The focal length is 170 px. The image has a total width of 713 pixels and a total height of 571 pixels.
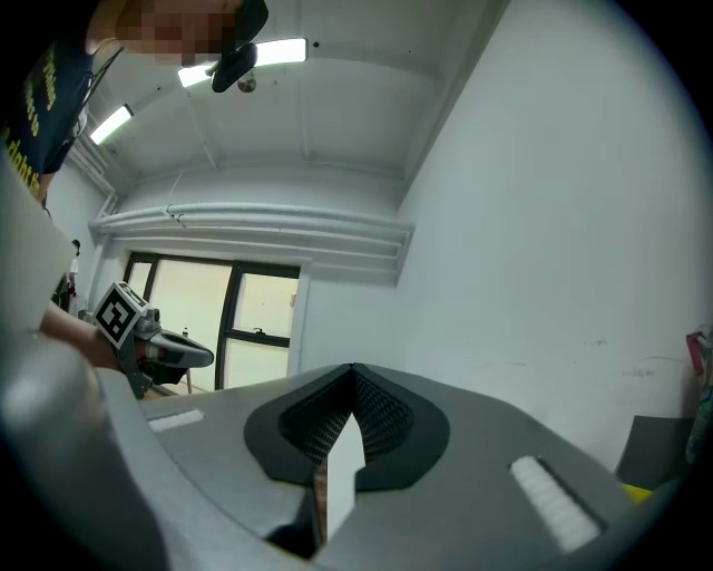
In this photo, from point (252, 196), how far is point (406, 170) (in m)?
2.15

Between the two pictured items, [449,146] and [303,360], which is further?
[303,360]

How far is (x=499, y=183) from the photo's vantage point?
544mm

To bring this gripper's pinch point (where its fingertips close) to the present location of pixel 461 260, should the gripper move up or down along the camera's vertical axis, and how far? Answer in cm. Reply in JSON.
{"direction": "up", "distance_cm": 15.8}

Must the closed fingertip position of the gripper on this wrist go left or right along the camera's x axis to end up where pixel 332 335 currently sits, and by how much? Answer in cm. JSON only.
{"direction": "left", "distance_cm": 22.6}

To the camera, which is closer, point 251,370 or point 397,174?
point 251,370

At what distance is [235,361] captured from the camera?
1.63 m

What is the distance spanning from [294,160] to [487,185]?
244.6cm

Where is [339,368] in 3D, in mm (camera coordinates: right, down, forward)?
(-11, 58, 101)

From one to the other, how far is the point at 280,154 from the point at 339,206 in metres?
1.30

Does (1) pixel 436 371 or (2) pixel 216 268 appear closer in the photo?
(1) pixel 436 371

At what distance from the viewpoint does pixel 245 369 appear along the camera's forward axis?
161.9 cm

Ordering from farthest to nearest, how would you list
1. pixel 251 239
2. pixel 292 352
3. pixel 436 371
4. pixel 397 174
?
pixel 397 174 → pixel 251 239 → pixel 292 352 → pixel 436 371

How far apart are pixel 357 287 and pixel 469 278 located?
1.20m

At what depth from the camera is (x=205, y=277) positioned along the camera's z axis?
1.85m

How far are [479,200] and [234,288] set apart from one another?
8.305 feet

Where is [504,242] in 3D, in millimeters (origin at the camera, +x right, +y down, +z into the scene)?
(612, -152, 547)

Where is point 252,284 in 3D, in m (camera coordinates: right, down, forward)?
(-1.319, 0.070, 1.932)

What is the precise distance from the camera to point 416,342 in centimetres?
121.7

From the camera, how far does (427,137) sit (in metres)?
1.56

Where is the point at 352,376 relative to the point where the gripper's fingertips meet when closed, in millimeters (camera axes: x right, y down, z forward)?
(5, 10, -7)

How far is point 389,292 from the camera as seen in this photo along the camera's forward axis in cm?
181.9

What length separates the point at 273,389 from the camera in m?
0.06

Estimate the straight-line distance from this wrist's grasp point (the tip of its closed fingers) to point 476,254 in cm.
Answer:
87.2

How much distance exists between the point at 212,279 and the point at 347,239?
1910mm

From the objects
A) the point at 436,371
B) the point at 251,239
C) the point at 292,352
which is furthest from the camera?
the point at 251,239

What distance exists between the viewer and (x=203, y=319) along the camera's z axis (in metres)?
1.70
